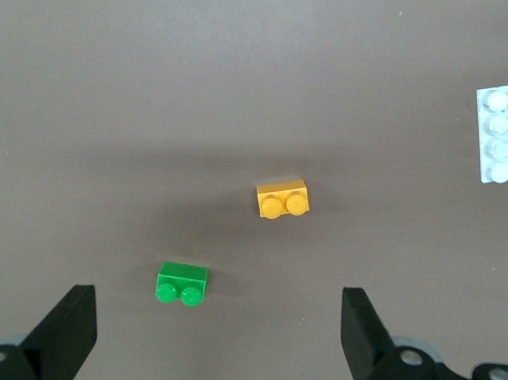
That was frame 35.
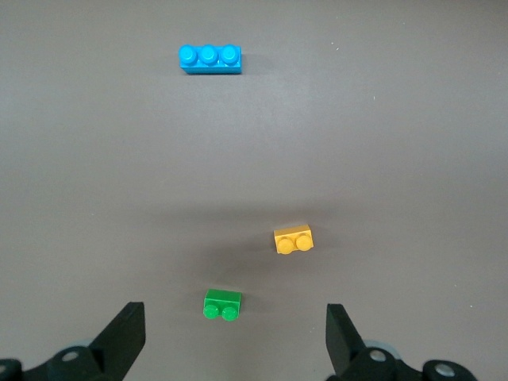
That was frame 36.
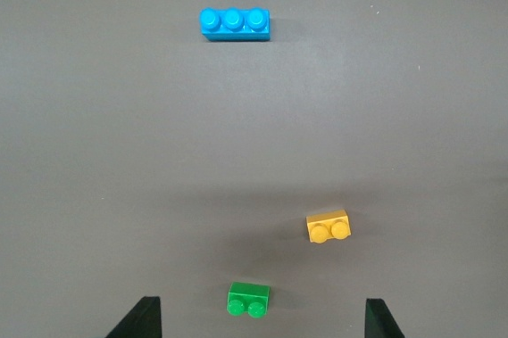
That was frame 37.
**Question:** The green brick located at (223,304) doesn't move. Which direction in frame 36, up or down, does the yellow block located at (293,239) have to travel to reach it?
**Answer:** Down.

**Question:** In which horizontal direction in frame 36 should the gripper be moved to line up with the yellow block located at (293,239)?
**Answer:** Right.

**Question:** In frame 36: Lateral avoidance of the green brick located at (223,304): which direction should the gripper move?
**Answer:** Right.

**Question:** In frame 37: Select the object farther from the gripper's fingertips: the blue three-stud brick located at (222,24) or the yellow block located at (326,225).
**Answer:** The blue three-stud brick.

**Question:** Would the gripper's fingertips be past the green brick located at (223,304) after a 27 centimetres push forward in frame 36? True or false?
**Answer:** False.

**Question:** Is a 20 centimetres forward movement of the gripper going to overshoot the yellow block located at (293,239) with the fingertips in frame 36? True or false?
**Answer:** False.

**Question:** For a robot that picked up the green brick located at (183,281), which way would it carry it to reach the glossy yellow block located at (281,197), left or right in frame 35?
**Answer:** Right.

